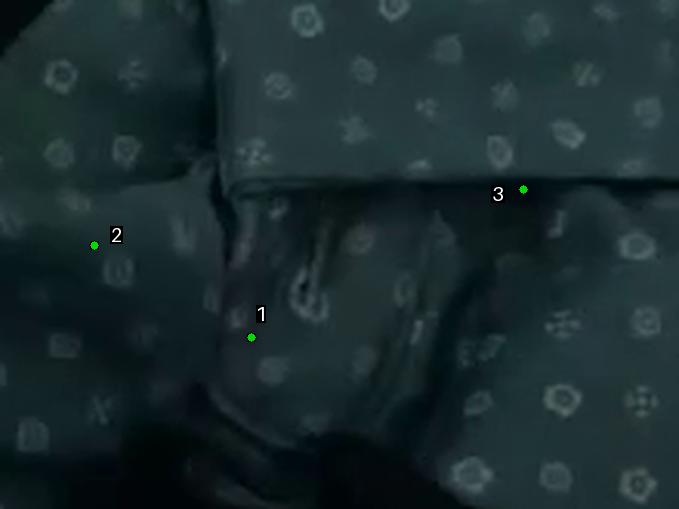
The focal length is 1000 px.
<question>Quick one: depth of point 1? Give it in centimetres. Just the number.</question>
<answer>10.1</answer>
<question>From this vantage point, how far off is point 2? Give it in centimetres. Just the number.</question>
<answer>9.4</answer>
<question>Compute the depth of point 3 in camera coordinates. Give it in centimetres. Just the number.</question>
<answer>11.4</answer>
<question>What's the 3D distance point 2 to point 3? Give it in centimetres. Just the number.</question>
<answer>4.8</answer>
